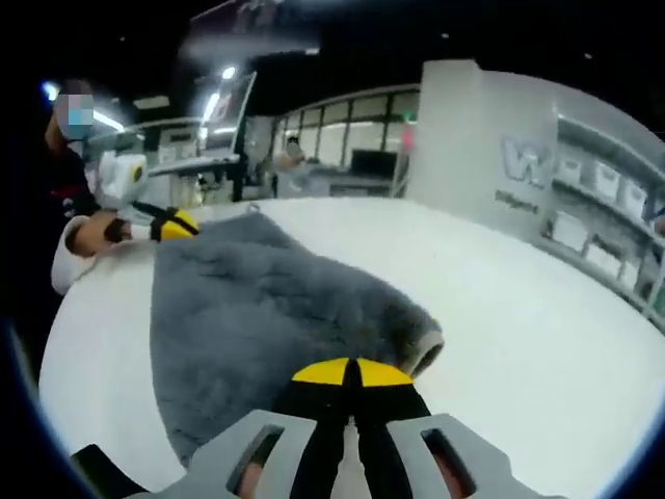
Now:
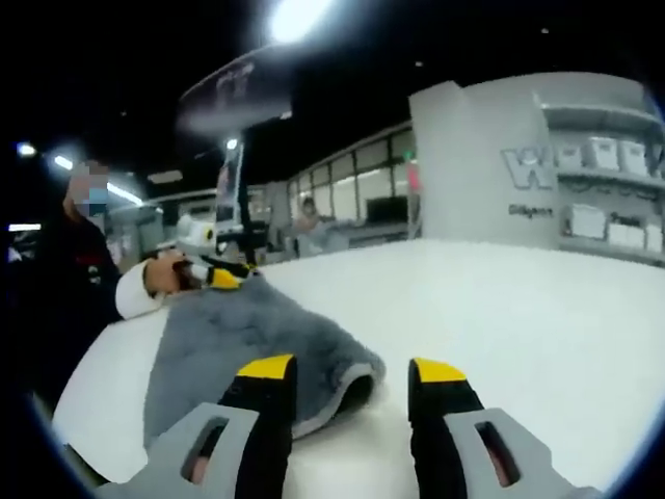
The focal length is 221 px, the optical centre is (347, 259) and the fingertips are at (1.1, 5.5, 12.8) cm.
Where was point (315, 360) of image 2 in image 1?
[373, 323]
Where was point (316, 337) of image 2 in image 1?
[370, 297]
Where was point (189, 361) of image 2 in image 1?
[200, 321]
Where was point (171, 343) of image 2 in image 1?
[168, 292]
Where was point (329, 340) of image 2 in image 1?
[388, 300]
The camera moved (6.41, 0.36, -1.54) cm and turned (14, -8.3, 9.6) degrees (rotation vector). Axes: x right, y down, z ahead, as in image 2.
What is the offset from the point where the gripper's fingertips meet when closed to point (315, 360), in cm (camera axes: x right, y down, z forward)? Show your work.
Match in image 1: (373, 323)
Lens distortion: small
Without the rotation = (373, 323) rotated by (-14, 8.3, -9.6) degrees = (428, 381)
Disparity in x = 428 - 315 = 113 px
Pixels from centre = 428 - 347 = 81 px
Depth = (focal length * move right - pixels from centre * move ahead) / disparity = (221 * 6.41 - 81 * (-1.54)) / 113 = (1416.61 - (-124.74)) / 113 = 1541.35 / 113 = 13.6 cm
Right of the camera ≈ -2.1 cm
Down from the camera ≈ 6.8 cm
From the fingertips = (right, down, depth) - fingertips = (-2.1, 6.8, 13.6) - (1.1, 5.5, 12.8) = (-3.2, 1.3, 0.8) cm
Between the fingers? maybe
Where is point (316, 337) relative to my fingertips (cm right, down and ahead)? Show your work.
Match in image 1: (370, 297)
Lens distortion: small
Without the rotation = (370, 297) rotated by (-14, 8.3, -9.6) degrees = (418, 350)
Disparity in x = 418 - 316 = 102 px
Pixels from centre = 418 - 347 = 71 px
Depth = (focal length * move right - pixels from centre * move ahead) / disparity = (221 * 6.41 - 71 * (-1.54)) / 102 = (1416.61 - (-109.34)) / 102 = 1525.95 / 102 = 15.0 cm
Right of the camera ≈ -2.2 cm
Down from the camera ≈ 5.6 cm
From the fingertips = (right, down, depth) - fingertips = (-2.2, 5.6, 15.0) - (1.1, 5.5, 12.8) = (-3.3, 0.1, 2.2) cm
Between the fingers? no
